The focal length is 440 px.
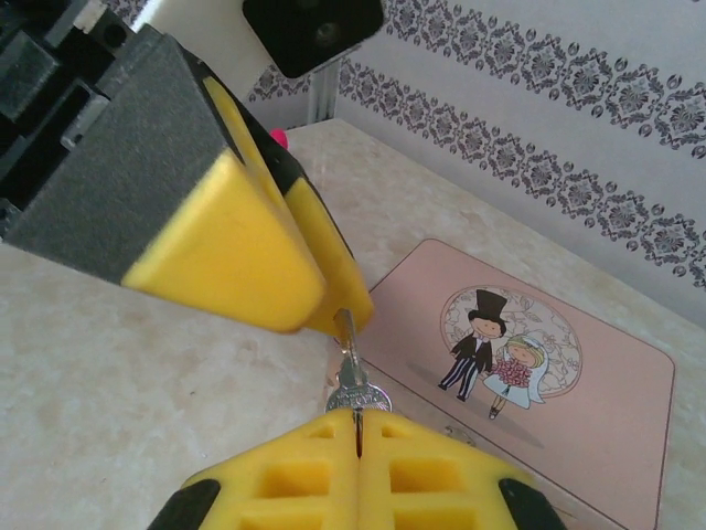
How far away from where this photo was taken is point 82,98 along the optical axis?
0.105 metres

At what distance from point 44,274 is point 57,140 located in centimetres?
43.1

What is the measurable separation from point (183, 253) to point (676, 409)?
0.513m

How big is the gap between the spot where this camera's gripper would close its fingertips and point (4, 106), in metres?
0.112

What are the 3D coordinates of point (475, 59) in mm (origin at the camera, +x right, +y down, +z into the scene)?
(178, -305, 625)

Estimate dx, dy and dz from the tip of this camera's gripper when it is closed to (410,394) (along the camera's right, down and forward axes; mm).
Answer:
(40, 52, 211)

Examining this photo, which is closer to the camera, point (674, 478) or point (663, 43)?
point (674, 478)

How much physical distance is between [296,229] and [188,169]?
29 millimetres

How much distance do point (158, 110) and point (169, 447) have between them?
31.9cm

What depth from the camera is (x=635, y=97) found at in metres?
0.502

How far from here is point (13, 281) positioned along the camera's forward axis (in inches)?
17.40

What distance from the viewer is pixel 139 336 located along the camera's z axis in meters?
0.412

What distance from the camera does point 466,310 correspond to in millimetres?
371

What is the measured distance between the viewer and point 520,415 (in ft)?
0.987

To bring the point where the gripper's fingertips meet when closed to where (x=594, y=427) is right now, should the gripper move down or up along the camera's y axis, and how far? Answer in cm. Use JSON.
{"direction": "down", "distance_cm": 7.5}

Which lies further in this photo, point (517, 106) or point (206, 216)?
point (517, 106)

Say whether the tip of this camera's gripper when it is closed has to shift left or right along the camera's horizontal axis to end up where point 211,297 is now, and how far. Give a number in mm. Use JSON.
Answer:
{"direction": "left", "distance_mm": 30}

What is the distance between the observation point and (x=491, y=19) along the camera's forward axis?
0.589 metres

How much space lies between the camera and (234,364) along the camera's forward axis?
403 mm

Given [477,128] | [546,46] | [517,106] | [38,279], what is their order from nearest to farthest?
[38,279], [546,46], [517,106], [477,128]

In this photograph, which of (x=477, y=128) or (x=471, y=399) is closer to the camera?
(x=471, y=399)

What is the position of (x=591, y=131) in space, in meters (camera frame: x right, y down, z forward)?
(0.305, -0.176, 0.549)

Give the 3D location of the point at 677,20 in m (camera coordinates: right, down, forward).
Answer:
(0.339, -0.260, 0.450)

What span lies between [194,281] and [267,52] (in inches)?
3.93

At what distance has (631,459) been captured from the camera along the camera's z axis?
0.937 feet

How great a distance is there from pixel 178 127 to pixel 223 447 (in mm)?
314

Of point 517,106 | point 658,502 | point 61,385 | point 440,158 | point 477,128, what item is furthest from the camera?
point 440,158
